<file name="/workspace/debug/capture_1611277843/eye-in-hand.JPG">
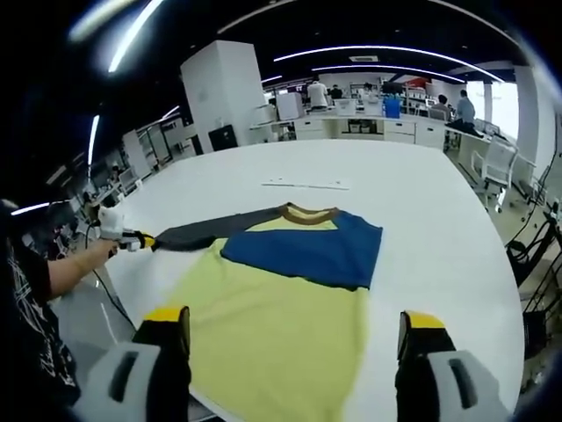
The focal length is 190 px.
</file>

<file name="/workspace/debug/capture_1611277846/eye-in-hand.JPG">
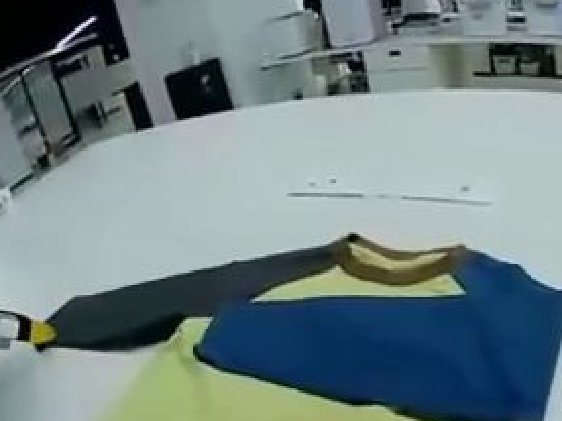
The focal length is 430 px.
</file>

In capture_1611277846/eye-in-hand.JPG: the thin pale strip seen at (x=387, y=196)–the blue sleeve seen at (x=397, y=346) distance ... 28.2 cm
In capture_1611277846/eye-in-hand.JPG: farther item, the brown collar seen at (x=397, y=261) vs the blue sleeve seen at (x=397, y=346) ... The brown collar
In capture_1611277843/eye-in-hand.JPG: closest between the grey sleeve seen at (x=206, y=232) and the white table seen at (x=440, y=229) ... The white table
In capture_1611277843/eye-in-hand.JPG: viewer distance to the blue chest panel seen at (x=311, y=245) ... 34.5 cm
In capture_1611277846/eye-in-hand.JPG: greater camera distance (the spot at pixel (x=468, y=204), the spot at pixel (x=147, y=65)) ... The spot at pixel (x=147, y=65)
